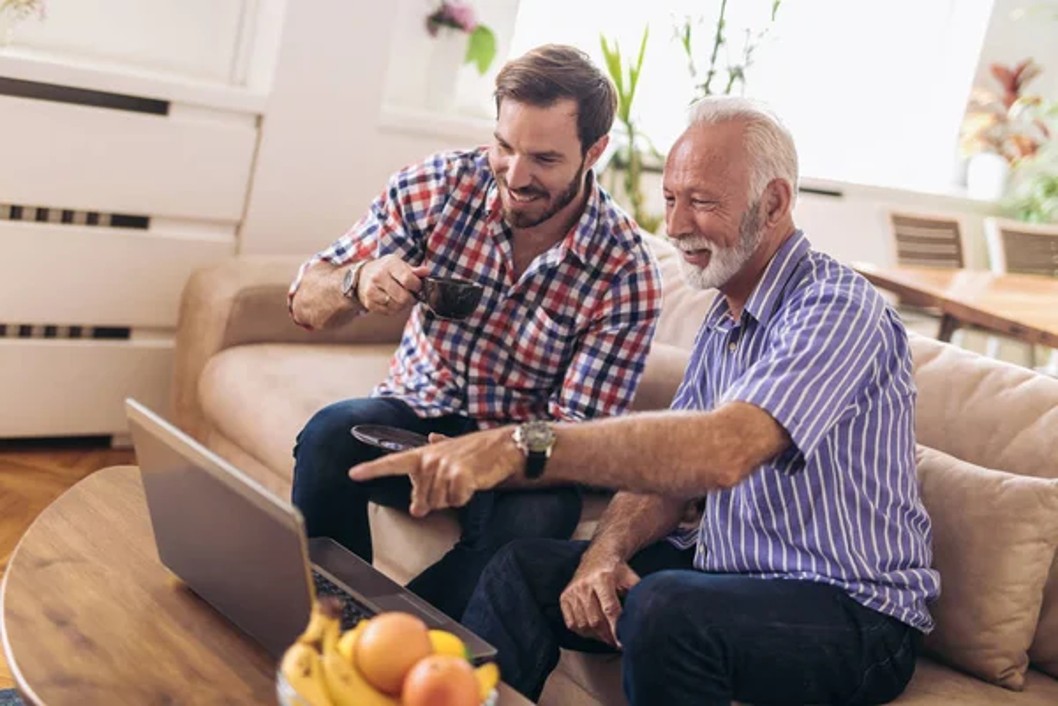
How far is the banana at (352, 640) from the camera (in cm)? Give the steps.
Edges: (365, 619), (348, 661)
Actual size ~ 4.1 cm
Apparent size = sqrt((365 - 348)**2 + (661 - 619)**2) = 45 px
Focal length ~ 1380 px
Depth = focal length * actual size / apparent size = 1380 * 4.1 / 45 = 125.7 cm
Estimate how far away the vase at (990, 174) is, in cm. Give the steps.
Edges: (986, 152), (986, 200)
Actual size ~ 19.9 cm
Apparent size = 200 - 152 = 48 px
Depth = focal length * actual size / apparent size = 1380 * 19.9 / 48 = 572.1 cm
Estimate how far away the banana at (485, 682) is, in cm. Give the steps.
Edges: (484, 663), (493, 695)
Actual size ~ 3.1 cm
Apparent size = sqrt((493 - 484)**2 + (695 - 663)**2) = 33 px
Depth = focal length * actual size / apparent size = 1380 * 3.1 / 33 = 129.6 cm
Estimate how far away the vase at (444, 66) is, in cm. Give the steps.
Edges: (450, 30), (437, 112)
Actual size ~ 24.8 cm
Apparent size = sqrt((450 - 437)**2 + (112 - 30)**2) = 83 px
Depth = focal length * actual size / apparent size = 1380 * 24.8 / 83 = 412.3 cm
